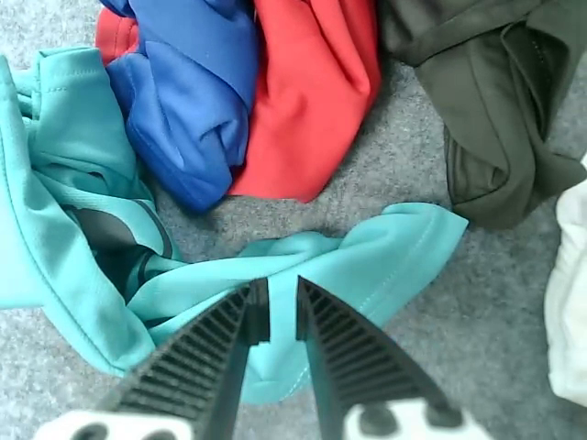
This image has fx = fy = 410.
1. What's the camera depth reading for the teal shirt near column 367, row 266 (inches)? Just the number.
6.8
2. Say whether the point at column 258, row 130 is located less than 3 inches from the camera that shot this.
no
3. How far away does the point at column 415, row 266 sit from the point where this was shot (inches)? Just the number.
6.9
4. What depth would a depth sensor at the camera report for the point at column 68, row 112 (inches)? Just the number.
7.1
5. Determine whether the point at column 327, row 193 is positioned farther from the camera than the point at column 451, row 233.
yes
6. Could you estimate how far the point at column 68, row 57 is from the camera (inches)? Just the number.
7.2
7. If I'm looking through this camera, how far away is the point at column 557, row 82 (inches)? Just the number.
6.7
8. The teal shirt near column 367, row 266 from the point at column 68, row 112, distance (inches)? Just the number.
5.7
